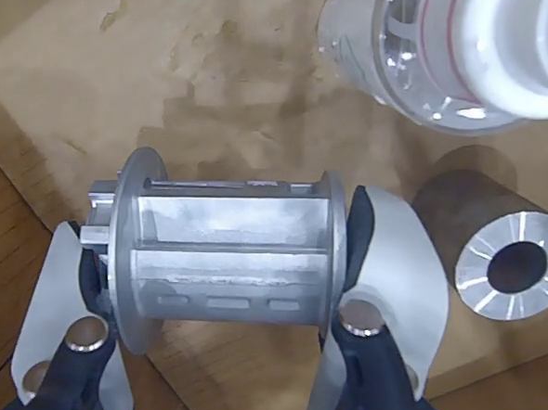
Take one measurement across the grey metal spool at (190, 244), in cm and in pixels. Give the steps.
Physical size ≈ 5.3 cm
Edge pixels: (105, 256), (344, 225)
Size in the image = √((344 - 105)² + (256 - 225)²) = 241 px
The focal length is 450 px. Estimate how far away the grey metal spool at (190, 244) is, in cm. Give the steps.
Depth = focal length × physical size / size in the image = 450 × 5.3 / 241 = 9.9 cm
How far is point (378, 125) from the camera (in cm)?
17.9
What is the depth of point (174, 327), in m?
0.219
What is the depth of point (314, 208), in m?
0.101
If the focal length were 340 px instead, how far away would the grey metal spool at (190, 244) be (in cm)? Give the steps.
Depth = focal length × physical size / size in the image = 340 × 5.3 / 241 = 7.5 cm
